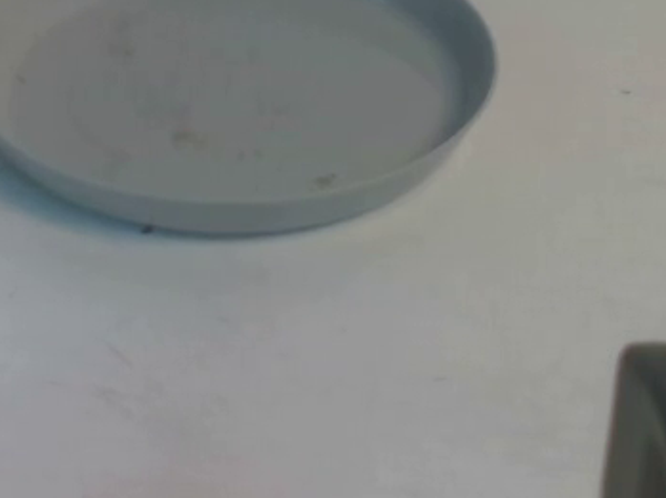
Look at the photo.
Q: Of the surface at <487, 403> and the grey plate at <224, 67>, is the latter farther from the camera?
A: Yes
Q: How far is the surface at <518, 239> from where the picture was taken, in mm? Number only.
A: 371
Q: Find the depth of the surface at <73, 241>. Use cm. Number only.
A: 35.6
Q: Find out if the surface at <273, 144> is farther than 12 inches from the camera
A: Yes
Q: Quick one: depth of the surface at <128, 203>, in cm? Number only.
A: 35.0
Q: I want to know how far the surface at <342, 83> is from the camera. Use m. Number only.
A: 0.428
